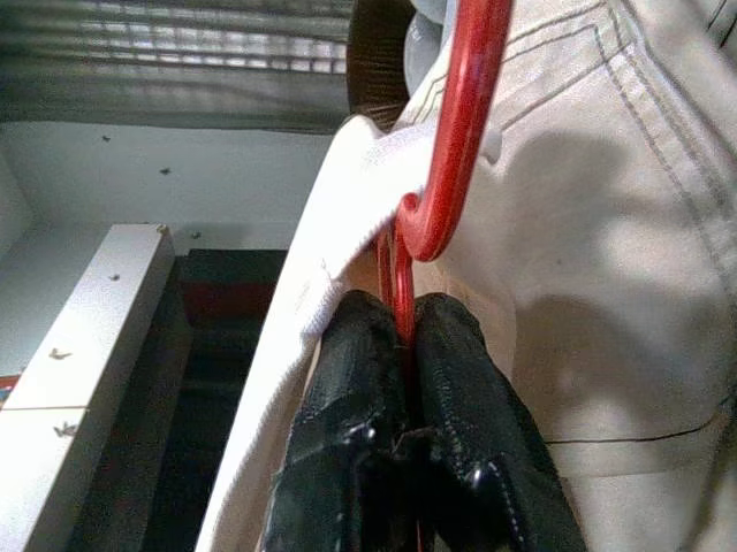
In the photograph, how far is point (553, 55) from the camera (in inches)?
5.23

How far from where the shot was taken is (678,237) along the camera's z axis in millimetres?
112

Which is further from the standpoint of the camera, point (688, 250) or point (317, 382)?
point (688, 250)

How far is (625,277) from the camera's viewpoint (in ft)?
0.376

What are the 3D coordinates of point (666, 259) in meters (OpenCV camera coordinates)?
(0.073, -0.004, 0.112)

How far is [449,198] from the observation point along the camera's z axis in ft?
0.198

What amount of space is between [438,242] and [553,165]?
0.258ft

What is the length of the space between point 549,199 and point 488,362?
0.071 metres

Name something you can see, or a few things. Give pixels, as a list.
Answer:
- red hanger (456,139)

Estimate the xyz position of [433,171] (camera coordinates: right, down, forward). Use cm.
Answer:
(0.9, -1.3, 6.1)

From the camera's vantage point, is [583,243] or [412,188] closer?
[412,188]

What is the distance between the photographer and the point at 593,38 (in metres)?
0.130

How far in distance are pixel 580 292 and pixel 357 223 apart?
0.068 m

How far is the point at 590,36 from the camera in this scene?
131 mm

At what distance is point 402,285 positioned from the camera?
0.271 ft

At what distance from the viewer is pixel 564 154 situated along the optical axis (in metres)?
0.125

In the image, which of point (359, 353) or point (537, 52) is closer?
point (359, 353)
